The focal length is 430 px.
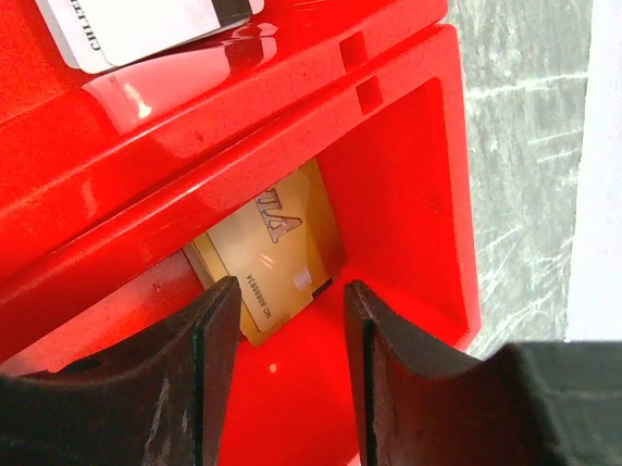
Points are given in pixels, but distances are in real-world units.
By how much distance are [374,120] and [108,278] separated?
0.095m

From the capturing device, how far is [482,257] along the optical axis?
31.9 cm

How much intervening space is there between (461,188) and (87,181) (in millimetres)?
106

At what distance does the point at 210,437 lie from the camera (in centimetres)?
10.7

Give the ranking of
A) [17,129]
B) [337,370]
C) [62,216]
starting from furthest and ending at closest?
[337,370]
[17,129]
[62,216]

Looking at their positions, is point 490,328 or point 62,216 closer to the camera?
point 62,216

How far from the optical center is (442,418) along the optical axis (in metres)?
0.051

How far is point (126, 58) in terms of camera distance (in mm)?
116

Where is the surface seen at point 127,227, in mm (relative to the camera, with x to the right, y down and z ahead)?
(-31, -1, 72)

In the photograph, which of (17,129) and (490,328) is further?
(490,328)

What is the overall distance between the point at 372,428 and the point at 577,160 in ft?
1.241

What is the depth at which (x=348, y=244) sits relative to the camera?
0.195m

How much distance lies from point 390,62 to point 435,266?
0.280 feet

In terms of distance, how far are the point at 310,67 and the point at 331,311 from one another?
12.8 centimetres

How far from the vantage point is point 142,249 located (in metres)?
0.075

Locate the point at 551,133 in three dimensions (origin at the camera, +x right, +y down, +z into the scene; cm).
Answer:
(18.7, -7.8, 33.1)

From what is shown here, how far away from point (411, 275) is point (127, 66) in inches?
4.91

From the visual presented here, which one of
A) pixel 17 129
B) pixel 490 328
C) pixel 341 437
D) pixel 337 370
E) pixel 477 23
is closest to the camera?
pixel 17 129

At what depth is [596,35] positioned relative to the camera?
329 millimetres

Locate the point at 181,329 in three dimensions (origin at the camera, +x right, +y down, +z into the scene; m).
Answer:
(-0.030, 0.022, 0.098)

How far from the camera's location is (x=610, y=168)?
0.389 m

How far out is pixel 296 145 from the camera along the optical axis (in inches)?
3.48

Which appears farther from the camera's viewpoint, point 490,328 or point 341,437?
point 490,328
